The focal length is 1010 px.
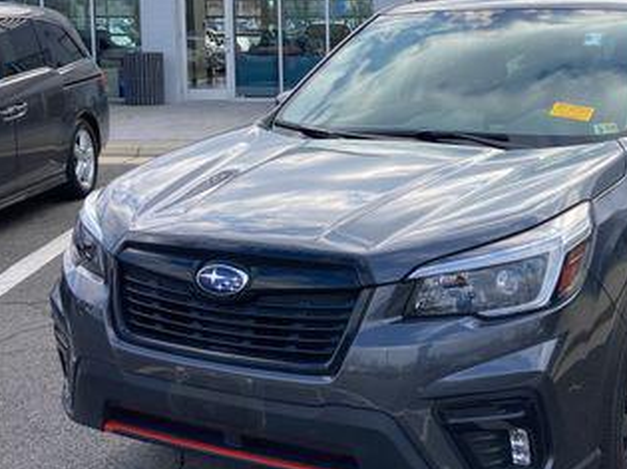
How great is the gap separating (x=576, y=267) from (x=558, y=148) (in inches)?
30.7

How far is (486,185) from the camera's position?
3048 mm

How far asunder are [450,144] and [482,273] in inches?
39.6

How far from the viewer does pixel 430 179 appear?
3.16m

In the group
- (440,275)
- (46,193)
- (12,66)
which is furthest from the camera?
(46,193)

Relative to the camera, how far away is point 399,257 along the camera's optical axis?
8.87 feet

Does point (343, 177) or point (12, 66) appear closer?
point (343, 177)

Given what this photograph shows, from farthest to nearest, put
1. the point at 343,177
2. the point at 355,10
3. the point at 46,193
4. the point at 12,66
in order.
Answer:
the point at 355,10, the point at 46,193, the point at 12,66, the point at 343,177

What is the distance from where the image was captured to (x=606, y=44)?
152 inches

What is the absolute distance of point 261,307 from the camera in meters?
2.83

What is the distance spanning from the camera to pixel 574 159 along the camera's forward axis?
320 cm

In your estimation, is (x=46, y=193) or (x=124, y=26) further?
(x=124, y=26)

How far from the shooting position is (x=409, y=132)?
381 cm

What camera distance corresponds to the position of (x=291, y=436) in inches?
109

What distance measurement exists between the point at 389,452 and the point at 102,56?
62.9 ft

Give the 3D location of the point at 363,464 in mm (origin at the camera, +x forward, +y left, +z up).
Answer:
(2720, -135, -610)

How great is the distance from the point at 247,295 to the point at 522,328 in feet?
2.48

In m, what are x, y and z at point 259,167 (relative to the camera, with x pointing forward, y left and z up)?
(3.51, 0.18, 0.23)

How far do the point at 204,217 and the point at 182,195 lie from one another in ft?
0.90

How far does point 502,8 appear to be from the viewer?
14.2 feet

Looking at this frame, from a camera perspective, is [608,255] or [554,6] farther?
[554,6]

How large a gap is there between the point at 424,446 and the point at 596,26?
6.87 feet

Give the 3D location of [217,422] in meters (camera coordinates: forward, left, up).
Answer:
(2.88, 0.26, -0.52)
